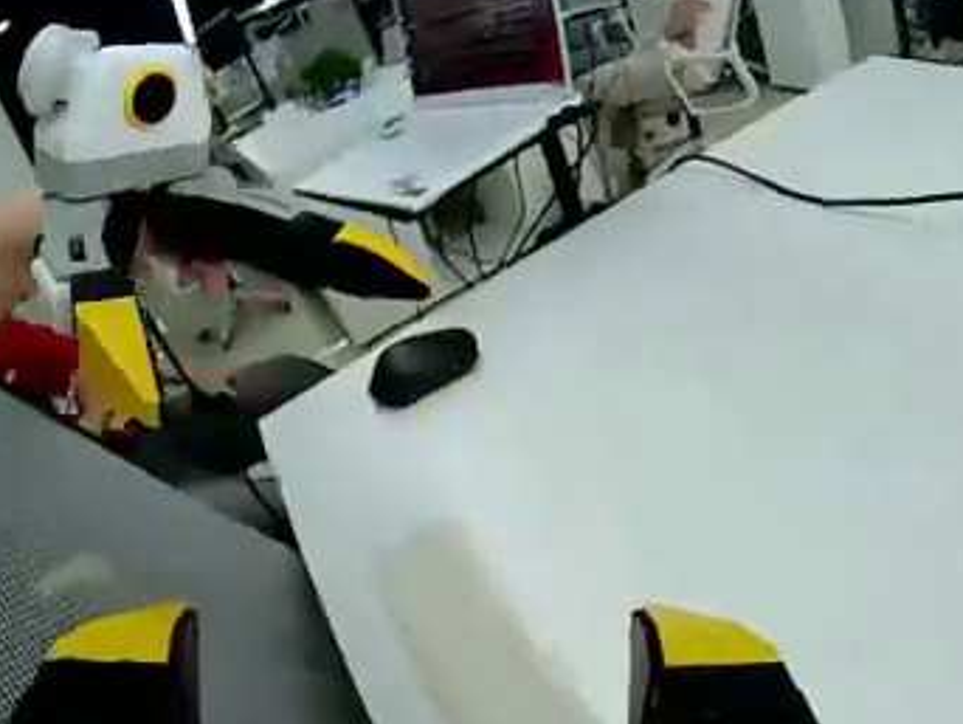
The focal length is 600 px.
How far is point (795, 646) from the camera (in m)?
0.203
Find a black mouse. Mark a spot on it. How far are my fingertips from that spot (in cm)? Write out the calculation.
Where the fingertips would meet: at (452, 595), depth ≈ 12.8 cm
Black mouse: at (423, 364), depth ≈ 48.6 cm
Forward = object depth − fingertip depth = 48.6 − 12.8 = 35.8 cm
Right of the fingertips ≈ 0.6 cm
Down from the fingertips ≈ -4.5 cm
Straight-line distance = √(forward² + right² + down²) = √(35.8² + 0.6² + (-4.5)²) = 36.1 cm
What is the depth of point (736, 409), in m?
0.334
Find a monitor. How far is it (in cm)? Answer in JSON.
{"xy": [480, 4], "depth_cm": 66.6}
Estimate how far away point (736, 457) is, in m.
0.306
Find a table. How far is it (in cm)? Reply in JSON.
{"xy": [879, 454], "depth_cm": 25.2}
